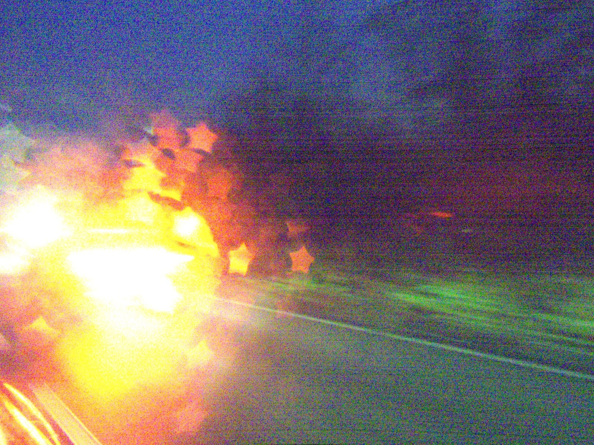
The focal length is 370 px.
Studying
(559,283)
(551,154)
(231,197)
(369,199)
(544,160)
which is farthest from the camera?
(231,197)

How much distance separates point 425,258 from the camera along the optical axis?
9.48m

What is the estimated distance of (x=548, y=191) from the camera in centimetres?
940

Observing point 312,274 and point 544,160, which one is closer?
point 544,160

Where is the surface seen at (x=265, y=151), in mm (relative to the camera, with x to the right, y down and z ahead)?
(-1471, -3250, 17463)

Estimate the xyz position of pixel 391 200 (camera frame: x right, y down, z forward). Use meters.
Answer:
(3.21, -0.71, 12.36)

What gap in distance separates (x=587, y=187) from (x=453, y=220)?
320 cm

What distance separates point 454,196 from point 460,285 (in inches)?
122

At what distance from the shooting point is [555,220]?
28.6 feet

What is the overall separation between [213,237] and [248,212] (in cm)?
313

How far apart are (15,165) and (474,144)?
93.3ft

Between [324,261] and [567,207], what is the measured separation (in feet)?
21.1

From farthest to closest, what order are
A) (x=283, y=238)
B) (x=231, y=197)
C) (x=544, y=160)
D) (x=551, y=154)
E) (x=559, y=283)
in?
1. (x=231, y=197)
2. (x=283, y=238)
3. (x=544, y=160)
4. (x=551, y=154)
5. (x=559, y=283)

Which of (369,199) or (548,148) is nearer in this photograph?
(548,148)

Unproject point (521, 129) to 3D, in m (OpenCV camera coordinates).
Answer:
(5.88, -2.36, 9.40)

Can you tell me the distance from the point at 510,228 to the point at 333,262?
4.85m

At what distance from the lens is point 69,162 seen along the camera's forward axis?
29.5 metres

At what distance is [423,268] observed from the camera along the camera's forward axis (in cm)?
913

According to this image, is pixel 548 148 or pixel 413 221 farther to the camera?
pixel 413 221

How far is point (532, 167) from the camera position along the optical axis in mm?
9283

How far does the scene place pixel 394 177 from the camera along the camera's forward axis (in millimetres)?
12012

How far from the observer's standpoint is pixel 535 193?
30.3 feet

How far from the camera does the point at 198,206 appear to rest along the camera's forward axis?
64.6ft
